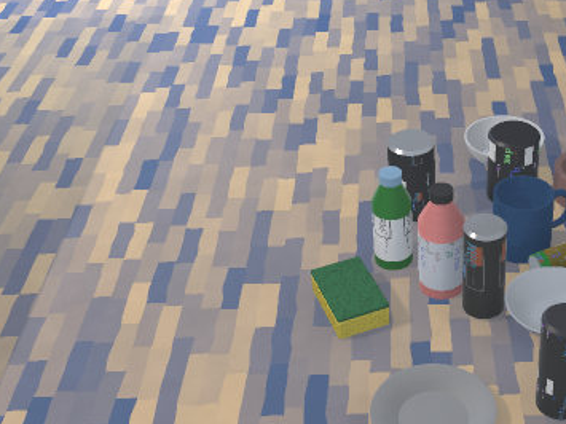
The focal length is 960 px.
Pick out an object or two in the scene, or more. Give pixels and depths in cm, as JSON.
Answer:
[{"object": "can", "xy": [512, 152], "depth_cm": 131.0}, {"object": "plate", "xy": [432, 412], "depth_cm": 107.8}]

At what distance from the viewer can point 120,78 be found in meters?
1.804

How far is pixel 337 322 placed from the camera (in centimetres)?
118.0

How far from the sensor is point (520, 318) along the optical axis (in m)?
1.172

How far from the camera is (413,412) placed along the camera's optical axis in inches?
42.57

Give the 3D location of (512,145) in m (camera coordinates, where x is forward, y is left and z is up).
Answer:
(1.307, -0.318, 0.092)

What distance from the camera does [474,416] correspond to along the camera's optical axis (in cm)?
106.0

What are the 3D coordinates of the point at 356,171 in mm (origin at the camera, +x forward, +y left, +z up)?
(1489, -114, 63)

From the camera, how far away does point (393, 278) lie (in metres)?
1.276

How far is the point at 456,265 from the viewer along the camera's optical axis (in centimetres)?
120.4

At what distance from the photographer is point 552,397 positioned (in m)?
1.031
